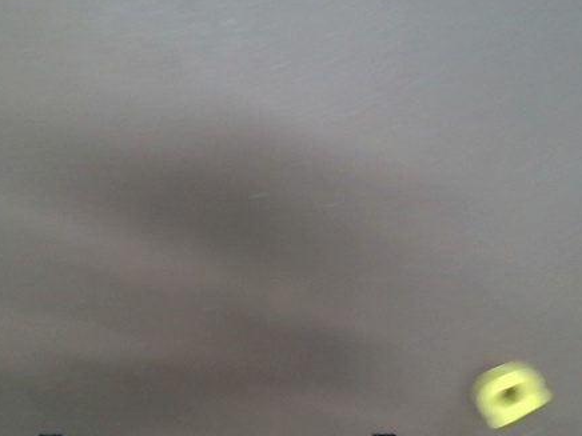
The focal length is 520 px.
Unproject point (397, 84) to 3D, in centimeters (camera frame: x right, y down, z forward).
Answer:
(4.0, -5.0, 20.1)

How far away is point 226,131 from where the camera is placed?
197mm

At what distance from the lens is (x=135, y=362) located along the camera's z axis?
0.215 metres

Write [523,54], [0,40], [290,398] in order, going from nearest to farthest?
1. [0,40]
2. [523,54]
3. [290,398]

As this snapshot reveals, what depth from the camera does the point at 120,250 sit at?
203 millimetres

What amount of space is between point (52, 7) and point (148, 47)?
3.6 cm

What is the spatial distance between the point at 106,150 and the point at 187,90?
0.038 m

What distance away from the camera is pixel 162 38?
0.614 ft

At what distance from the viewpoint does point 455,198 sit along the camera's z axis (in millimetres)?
214

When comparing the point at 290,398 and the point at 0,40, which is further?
the point at 290,398

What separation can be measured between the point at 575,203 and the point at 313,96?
0.118 meters

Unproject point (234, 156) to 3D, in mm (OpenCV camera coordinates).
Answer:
(-22, -23, 200)

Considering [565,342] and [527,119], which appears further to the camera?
[565,342]

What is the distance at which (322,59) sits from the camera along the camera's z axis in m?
0.196

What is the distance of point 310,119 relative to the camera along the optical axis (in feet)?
0.657

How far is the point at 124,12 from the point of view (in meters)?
0.184

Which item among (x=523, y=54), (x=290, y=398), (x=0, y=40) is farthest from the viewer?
(x=290, y=398)

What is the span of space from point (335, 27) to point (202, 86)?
5.3 centimetres

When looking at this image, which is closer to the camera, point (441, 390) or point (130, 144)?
point (130, 144)

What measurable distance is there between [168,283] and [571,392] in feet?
0.627

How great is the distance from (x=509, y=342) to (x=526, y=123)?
0.095 meters

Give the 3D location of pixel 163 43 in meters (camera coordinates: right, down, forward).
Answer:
(-0.046, -0.063, 0.188)

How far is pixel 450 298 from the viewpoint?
225 millimetres
